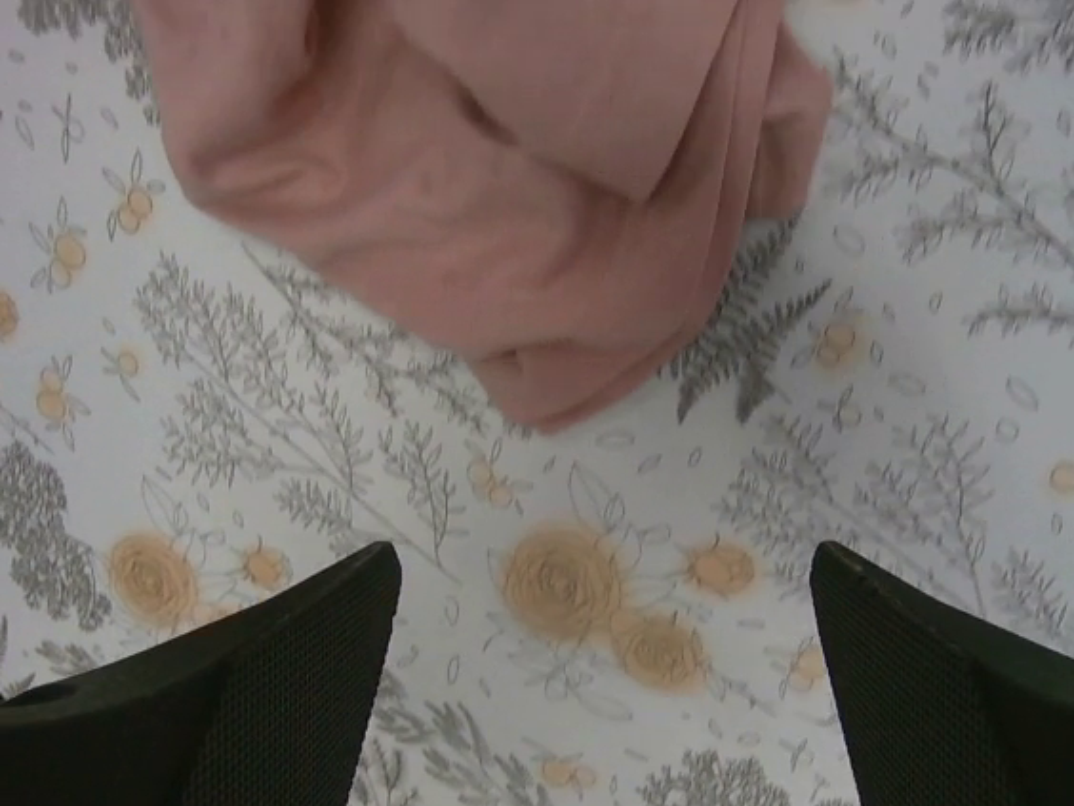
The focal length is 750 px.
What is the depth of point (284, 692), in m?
0.10
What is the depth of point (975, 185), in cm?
20.3
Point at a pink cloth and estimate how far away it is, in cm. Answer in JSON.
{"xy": [526, 176], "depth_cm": 18.7}
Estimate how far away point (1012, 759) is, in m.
0.07
